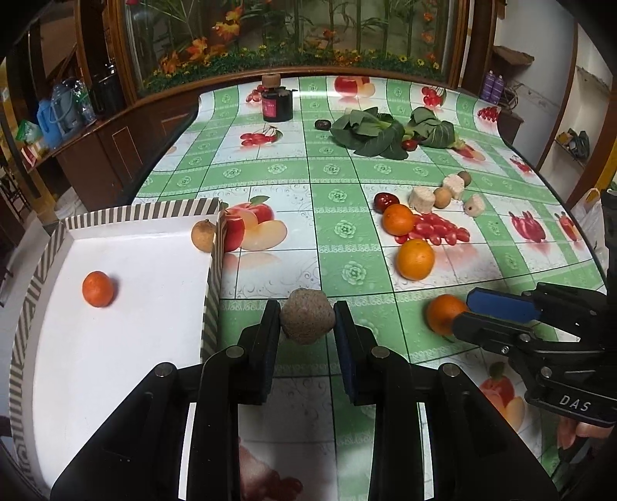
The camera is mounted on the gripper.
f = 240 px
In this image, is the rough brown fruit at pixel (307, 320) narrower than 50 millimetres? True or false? True
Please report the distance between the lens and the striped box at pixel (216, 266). 167 millimetres
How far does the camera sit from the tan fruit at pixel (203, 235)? 186 millimetres
